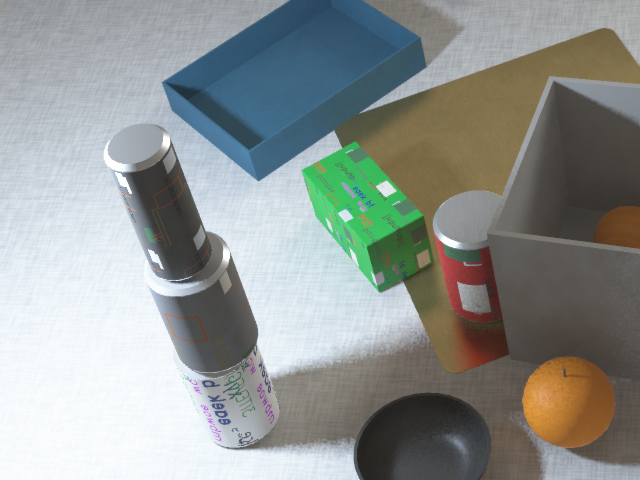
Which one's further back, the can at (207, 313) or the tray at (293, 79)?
The tray.
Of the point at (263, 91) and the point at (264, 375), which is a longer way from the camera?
The point at (263, 91).
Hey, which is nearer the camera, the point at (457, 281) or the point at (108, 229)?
The point at (457, 281).
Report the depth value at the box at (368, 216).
1.47 m.
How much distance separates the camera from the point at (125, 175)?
1.16 m.
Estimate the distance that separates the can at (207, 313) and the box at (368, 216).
0.26 m.
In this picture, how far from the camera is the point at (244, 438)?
1.39 m.
